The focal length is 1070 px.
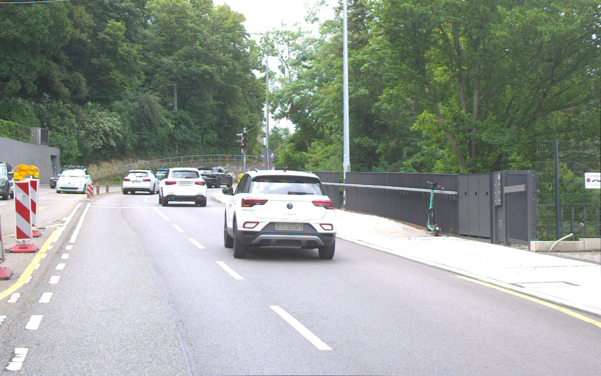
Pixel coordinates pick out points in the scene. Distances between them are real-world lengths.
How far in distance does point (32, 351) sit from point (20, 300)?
3.47 meters

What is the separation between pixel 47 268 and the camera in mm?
15986

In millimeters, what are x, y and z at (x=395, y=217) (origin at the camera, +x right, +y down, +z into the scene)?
(2833, 959, 31269)

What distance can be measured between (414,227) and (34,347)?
19421mm

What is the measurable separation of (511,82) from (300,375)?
18.9 meters

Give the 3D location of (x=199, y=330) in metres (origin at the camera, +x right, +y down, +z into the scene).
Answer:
(-0.95, 1.39, 10.28)

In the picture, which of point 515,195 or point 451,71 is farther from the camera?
point 451,71

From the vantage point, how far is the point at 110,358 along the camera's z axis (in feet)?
28.9

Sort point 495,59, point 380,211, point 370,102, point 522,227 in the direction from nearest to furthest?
point 522,227
point 495,59
point 380,211
point 370,102

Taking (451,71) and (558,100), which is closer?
(558,100)

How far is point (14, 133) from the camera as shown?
7475cm

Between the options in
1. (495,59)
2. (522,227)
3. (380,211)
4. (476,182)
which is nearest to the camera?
(522,227)

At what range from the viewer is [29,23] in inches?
3101

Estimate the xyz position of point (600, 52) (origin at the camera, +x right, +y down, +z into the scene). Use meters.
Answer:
(6.92, -3.00, 24.58)

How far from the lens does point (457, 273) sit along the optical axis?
16980 millimetres

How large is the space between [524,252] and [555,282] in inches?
198

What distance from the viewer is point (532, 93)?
84.2ft

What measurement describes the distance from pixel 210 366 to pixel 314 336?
180cm

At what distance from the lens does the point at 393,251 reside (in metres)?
21.0

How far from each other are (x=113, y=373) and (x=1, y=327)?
248cm

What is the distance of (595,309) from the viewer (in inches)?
493

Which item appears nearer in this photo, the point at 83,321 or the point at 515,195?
the point at 83,321

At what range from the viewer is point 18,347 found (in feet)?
29.8
